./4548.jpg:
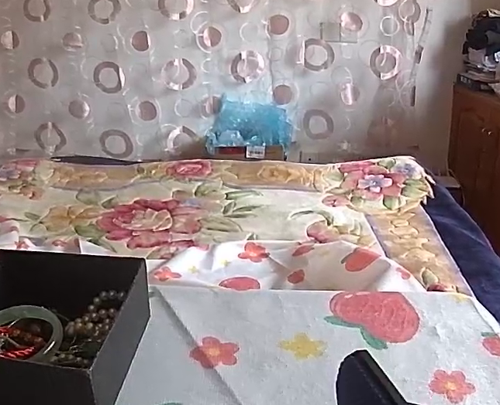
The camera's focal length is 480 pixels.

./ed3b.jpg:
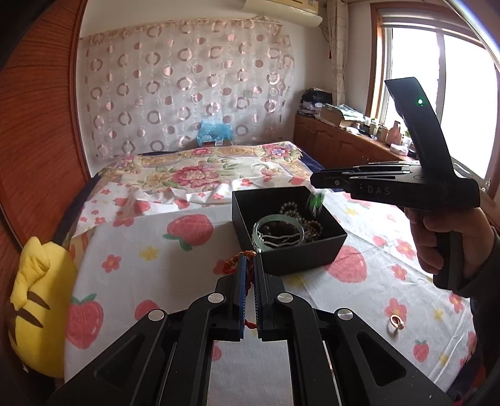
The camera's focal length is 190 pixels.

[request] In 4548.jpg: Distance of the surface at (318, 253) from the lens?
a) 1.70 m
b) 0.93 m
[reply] b)
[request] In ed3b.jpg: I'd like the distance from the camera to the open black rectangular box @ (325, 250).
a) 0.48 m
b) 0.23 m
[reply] b)
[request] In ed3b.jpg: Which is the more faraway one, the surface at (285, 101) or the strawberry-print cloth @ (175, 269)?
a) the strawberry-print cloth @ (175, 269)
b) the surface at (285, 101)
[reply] b)
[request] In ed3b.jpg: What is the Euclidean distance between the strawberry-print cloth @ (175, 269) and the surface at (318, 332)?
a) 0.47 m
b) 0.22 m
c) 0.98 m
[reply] b)
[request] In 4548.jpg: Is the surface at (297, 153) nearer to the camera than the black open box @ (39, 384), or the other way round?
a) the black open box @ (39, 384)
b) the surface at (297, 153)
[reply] a)
